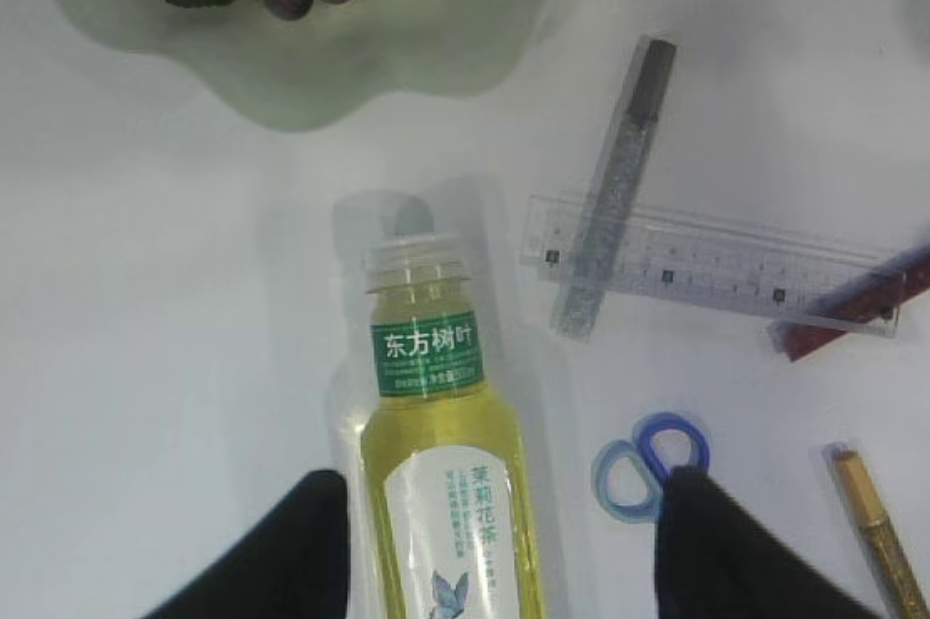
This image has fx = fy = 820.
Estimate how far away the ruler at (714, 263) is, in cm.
36.3
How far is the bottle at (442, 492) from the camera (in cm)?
29.8
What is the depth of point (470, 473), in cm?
28.9
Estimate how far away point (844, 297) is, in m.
0.365
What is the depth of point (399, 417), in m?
0.296
